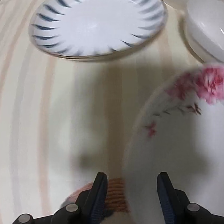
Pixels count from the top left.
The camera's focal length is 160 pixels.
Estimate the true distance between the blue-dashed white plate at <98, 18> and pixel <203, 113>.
0.193 meters
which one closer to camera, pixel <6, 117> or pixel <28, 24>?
Pixel <6, 117>
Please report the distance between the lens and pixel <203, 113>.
0.140 meters
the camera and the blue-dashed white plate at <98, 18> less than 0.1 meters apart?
Nope
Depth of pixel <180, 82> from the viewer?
0.127 meters
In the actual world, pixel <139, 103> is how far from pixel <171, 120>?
0.051 meters
